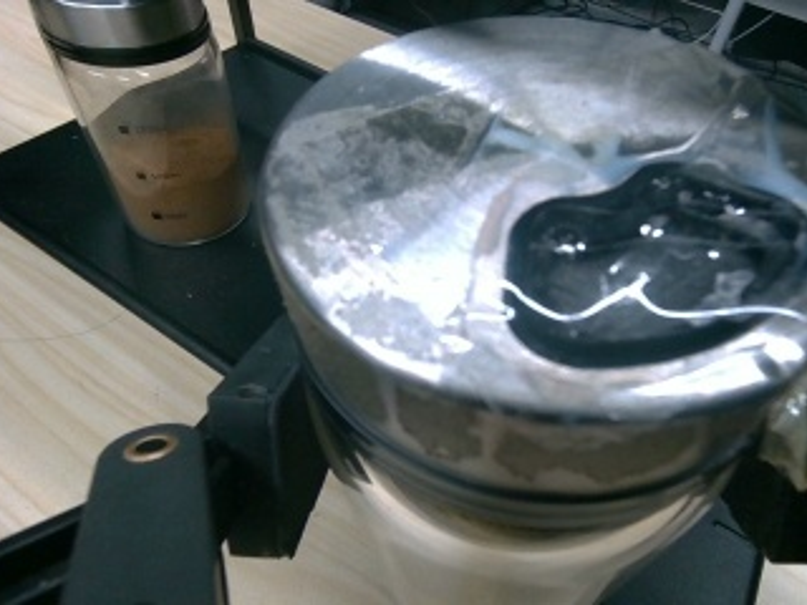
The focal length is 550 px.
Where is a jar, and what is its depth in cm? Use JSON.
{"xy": [134, 49], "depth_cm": 19.5}
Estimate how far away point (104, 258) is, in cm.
25.1
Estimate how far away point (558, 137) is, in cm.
6.5
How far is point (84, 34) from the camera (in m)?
0.188
